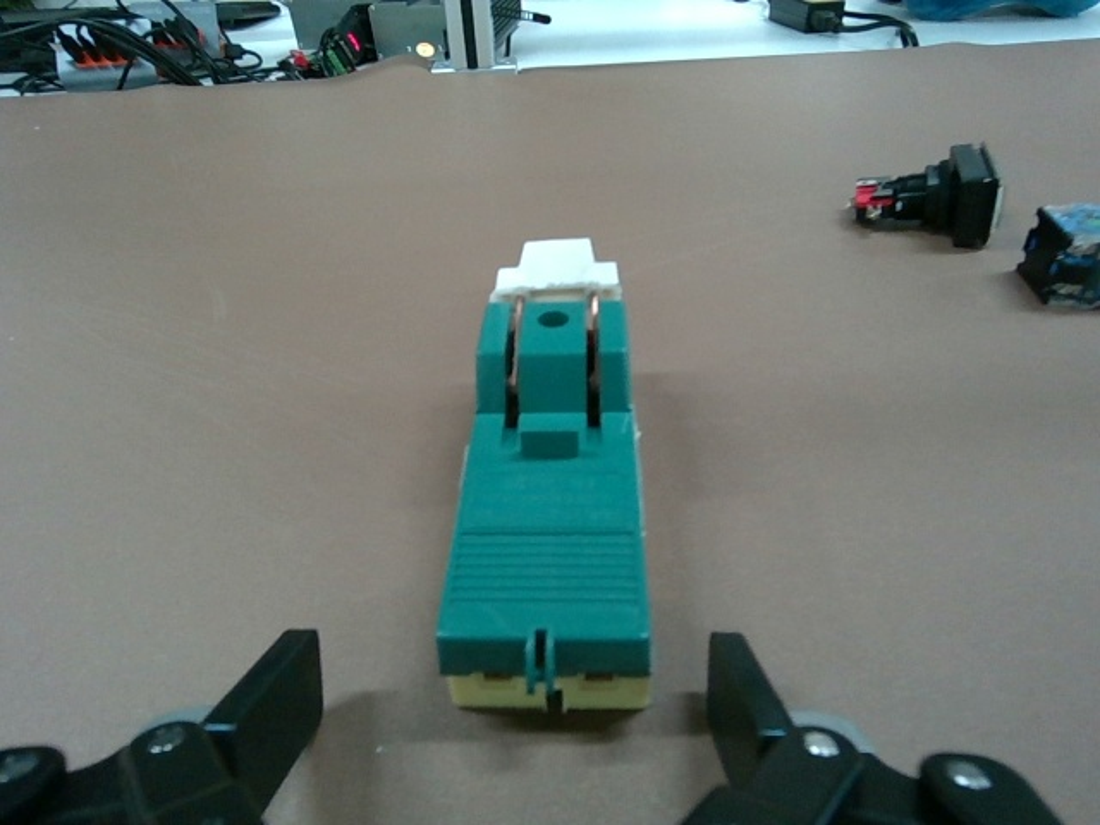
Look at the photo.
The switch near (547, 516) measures 4.3 centimetres across.
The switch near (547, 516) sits 15.2 centimetres from the camera.
